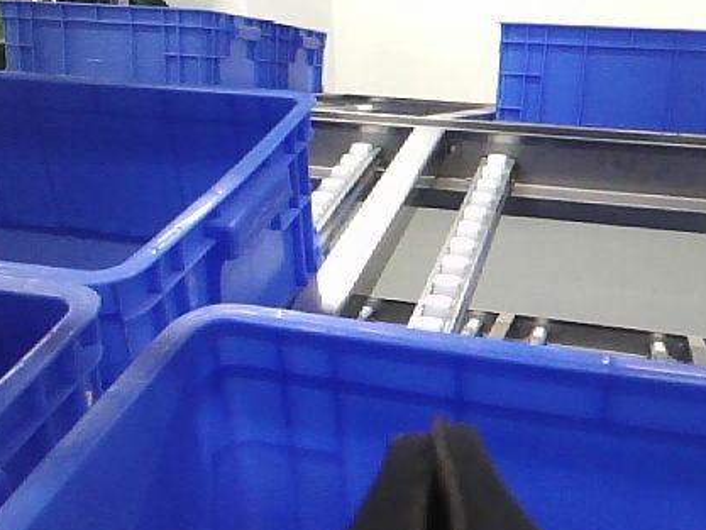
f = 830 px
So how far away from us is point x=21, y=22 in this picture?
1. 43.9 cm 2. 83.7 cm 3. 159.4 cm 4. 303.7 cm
3
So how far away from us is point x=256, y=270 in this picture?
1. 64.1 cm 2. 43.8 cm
1
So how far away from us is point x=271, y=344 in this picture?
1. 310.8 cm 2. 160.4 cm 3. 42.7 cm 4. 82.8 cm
3
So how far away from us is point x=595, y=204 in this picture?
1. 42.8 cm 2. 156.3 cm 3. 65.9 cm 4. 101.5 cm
4
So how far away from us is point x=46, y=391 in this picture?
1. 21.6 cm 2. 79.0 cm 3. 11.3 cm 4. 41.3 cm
4
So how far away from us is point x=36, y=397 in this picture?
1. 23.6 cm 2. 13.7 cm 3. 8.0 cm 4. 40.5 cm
4
